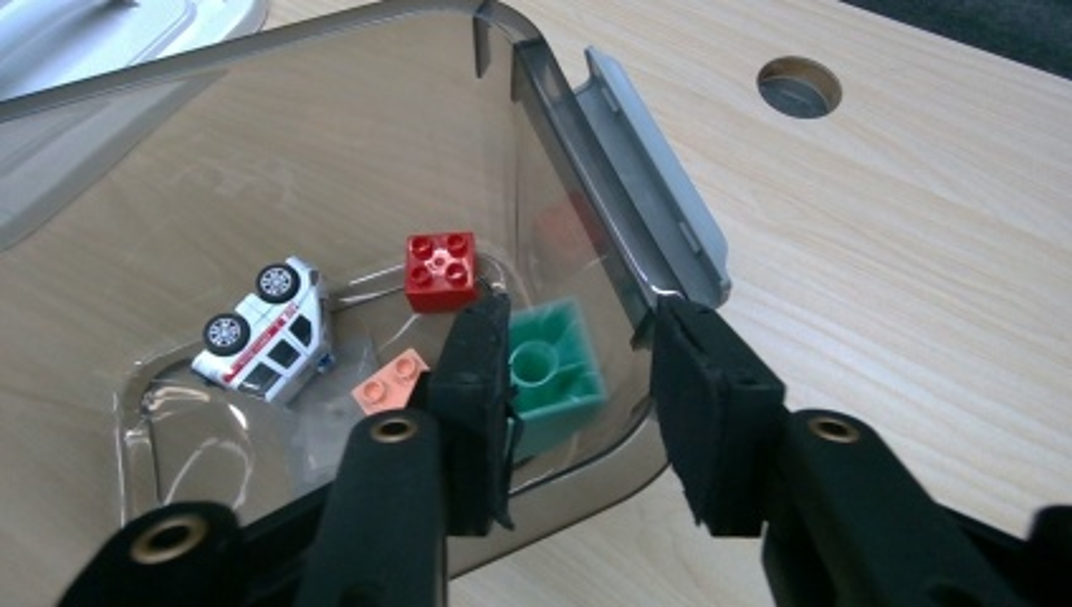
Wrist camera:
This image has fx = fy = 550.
How far off is the red brick from whoever took this picture in cm?
25.5 cm.
How far off is the toy car from whoever took this picture in cm?
22.2 cm.
In this image, is the red brick narrower than 2 cm?
No.
